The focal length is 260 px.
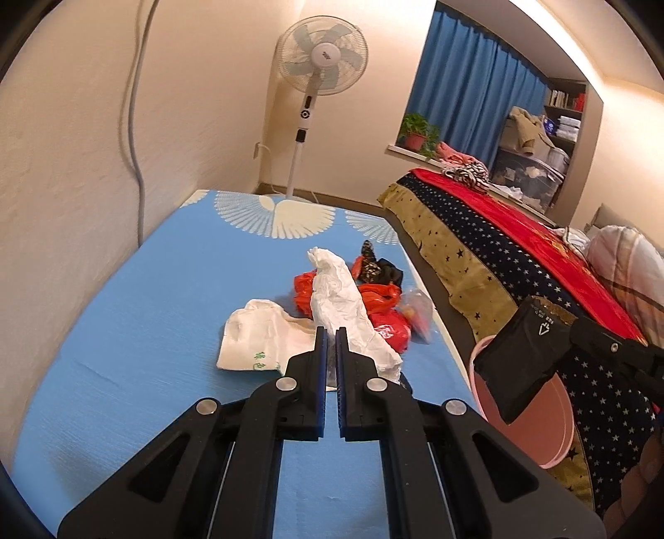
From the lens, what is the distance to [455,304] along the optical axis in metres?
0.60

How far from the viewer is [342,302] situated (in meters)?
0.15

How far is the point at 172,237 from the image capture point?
0.35 m

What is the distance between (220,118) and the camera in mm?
537

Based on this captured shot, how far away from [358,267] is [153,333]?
0.850ft

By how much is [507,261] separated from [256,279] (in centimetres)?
51.6

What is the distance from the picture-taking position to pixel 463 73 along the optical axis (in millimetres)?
1600

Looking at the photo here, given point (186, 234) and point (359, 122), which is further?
point (359, 122)

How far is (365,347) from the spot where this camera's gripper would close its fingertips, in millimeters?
21

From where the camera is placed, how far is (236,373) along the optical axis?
0.21 meters

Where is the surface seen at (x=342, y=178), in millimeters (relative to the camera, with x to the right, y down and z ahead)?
(65, -585, 1538)

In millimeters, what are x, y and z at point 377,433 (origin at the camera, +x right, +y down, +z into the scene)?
(13, 48, 64)

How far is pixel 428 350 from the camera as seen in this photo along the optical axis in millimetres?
290

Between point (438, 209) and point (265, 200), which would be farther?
point (438, 209)

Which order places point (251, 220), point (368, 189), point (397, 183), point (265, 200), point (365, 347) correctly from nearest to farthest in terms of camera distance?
point (365, 347) → point (251, 220) → point (265, 200) → point (397, 183) → point (368, 189)

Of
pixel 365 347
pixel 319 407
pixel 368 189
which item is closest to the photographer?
pixel 319 407

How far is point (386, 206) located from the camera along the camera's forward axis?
120.6 cm

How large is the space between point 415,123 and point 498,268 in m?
1.48

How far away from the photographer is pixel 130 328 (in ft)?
0.67

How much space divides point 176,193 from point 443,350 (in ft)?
1.75

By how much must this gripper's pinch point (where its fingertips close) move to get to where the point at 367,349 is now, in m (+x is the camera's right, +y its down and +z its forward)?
(0.020, 0.009, 0.007)

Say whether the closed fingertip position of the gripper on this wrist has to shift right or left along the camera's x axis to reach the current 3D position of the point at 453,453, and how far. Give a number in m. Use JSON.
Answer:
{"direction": "right", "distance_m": 0.032}

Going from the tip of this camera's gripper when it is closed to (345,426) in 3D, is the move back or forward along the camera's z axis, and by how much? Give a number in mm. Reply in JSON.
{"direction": "back", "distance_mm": 67}

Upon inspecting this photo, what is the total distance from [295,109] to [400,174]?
2.595 ft

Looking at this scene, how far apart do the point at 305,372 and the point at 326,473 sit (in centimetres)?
13.6

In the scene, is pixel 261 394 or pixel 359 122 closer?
pixel 261 394

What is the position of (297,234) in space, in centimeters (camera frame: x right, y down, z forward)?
(-6.5, -6.7, 46.9)
